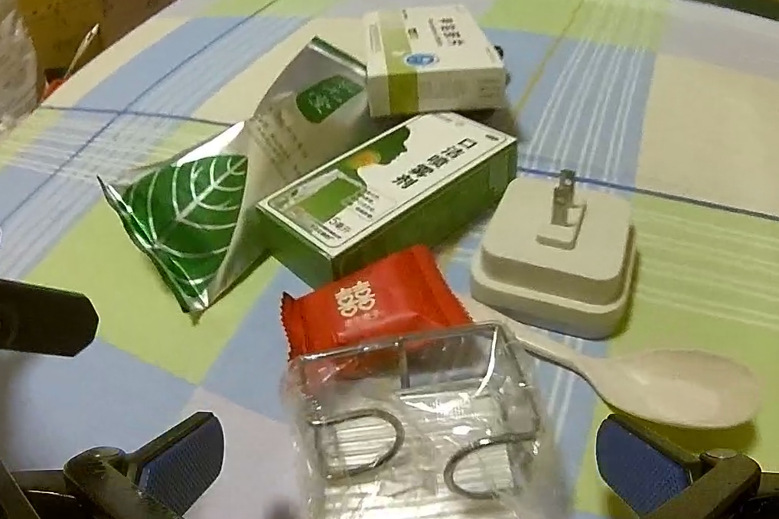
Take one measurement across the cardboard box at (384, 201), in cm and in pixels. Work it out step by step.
True span ≈ 12.3 cm
Opposite edges: (278, 258), (508, 135)
Apparent span = √((508 − 278)² + (258 − 135)²) = 261 px
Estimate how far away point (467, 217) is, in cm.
26.2
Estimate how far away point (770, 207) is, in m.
0.26
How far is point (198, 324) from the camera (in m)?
0.24
